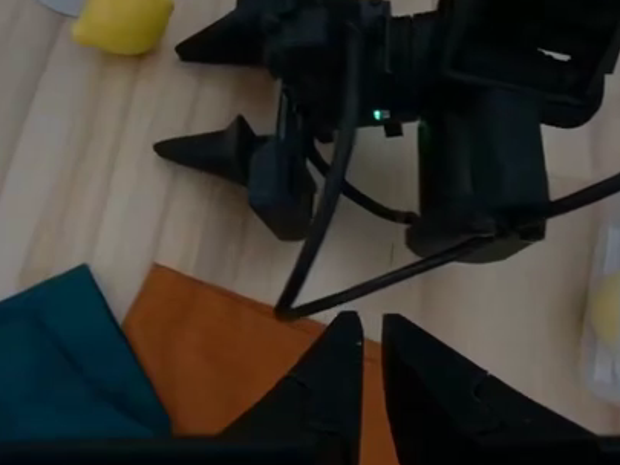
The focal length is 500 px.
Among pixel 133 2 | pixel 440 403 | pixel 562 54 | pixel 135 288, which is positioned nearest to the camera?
pixel 440 403

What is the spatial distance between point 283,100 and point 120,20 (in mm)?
118

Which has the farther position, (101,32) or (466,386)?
(101,32)

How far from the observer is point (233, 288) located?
0.292 metres

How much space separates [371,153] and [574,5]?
0.170m

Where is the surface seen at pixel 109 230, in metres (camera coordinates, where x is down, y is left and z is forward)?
(-0.001, 0.117, 0.293)

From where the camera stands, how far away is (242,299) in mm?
287

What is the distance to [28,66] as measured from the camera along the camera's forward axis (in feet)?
1.059

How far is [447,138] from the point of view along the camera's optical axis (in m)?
0.215

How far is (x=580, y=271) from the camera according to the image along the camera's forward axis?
337mm

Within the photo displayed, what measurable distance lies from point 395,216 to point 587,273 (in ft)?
0.477

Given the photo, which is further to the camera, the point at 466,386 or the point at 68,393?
the point at 68,393

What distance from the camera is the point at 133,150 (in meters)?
0.314

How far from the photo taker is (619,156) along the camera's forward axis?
1.247 feet

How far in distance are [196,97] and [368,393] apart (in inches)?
8.63

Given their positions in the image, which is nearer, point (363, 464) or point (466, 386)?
point (466, 386)

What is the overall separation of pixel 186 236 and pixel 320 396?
0.246 metres

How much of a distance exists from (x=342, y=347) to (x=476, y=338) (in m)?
0.247

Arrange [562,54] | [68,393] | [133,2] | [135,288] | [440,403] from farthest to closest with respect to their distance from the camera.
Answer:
[133,2] > [135,288] > [68,393] > [562,54] > [440,403]

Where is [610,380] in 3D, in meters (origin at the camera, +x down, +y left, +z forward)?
(0.091, -0.186, 0.294)

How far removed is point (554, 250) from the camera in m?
0.339

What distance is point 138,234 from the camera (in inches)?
11.61

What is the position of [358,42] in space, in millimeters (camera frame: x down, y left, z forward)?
(-91, -24, 240)
